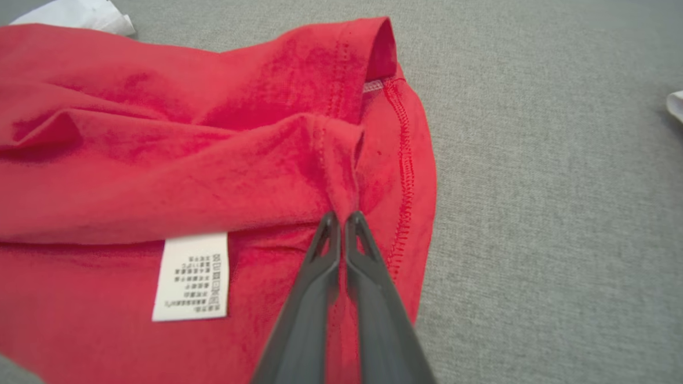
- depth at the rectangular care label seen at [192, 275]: 0.102 metres
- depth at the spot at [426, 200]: 0.134 metres
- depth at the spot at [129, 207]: 0.102 metres
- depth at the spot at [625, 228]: 0.133 metres
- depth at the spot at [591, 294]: 0.120 metres
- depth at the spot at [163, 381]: 0.093 metres
